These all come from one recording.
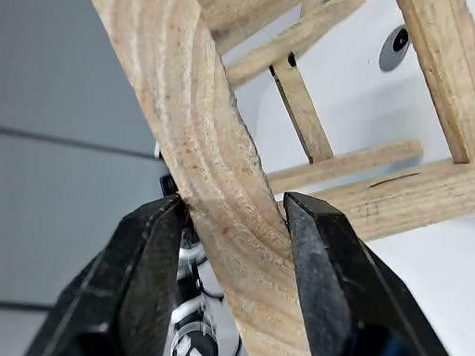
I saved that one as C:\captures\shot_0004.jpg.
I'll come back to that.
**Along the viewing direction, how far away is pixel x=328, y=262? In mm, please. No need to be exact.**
61 mm.

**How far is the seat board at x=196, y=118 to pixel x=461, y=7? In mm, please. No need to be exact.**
123 mm.

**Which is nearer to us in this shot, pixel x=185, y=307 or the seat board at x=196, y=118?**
The seat board at x=196, y=118.

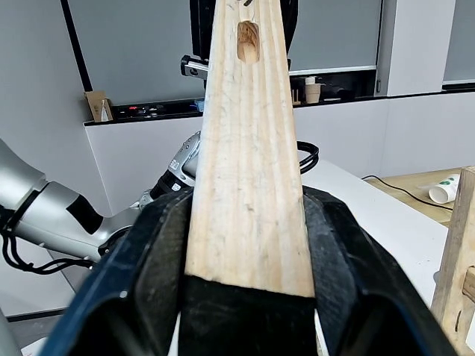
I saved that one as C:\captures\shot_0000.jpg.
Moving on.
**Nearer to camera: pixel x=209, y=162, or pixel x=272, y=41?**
Pixel x=209, y=162.

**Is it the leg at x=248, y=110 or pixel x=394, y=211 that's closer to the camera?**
The leg at x=248, y=110.

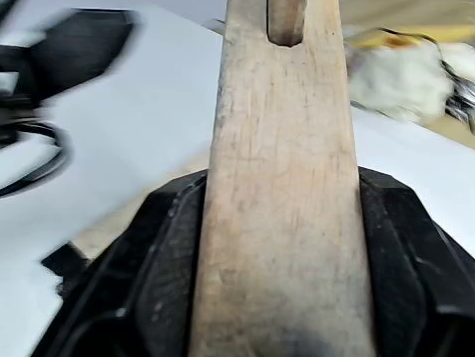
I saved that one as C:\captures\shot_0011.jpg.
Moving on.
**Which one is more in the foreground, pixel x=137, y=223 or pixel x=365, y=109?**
Pixel x=137, y=223.

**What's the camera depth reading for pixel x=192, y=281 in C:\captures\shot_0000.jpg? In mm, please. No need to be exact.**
67 mm.

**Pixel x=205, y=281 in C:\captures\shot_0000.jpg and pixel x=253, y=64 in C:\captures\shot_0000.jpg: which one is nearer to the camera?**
Pixel x=205, y=281 in C:\captures\shot_0000.jpg.

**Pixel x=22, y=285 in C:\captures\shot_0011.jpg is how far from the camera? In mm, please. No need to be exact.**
300 mm.

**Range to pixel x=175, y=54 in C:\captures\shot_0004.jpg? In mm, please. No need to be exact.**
93 mm.

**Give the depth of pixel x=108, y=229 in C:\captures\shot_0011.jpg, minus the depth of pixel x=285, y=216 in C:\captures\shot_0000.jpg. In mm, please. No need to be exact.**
257 mm.

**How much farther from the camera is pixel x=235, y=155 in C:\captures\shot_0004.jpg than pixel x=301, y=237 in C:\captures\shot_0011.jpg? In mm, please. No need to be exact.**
26 mm.

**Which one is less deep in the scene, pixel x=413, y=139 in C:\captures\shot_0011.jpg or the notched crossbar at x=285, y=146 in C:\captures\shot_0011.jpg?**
The notched crossbar at x=285, y=146 in C:\captures\shot_0011.jpg.

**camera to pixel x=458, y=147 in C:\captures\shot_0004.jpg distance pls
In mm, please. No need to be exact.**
132 mm.

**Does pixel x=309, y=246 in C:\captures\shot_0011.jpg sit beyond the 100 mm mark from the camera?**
Nope.

